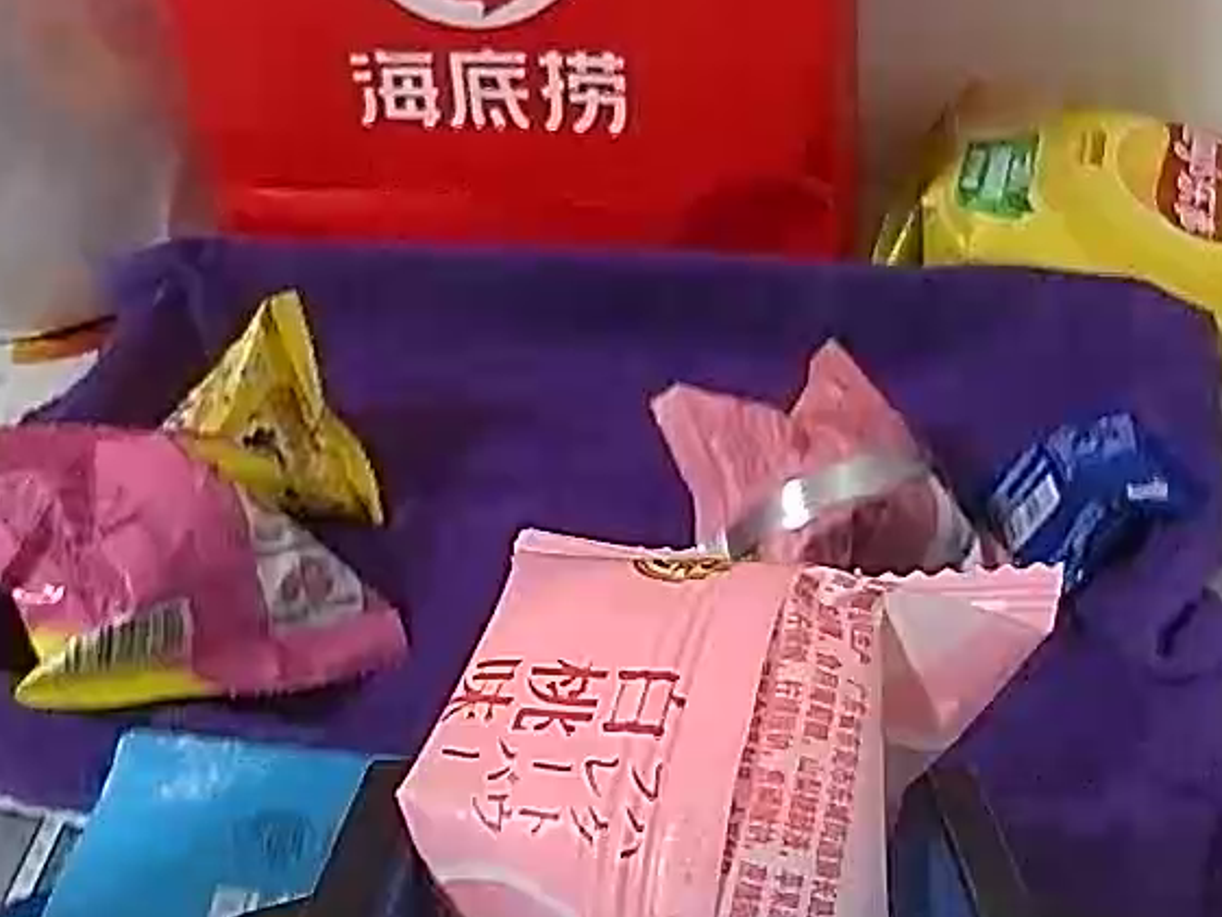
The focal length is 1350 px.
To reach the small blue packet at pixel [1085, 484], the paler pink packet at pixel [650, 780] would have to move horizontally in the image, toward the right.
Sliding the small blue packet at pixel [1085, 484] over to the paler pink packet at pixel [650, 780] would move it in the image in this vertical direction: down.
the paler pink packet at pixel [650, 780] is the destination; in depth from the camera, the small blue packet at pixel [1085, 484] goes closer
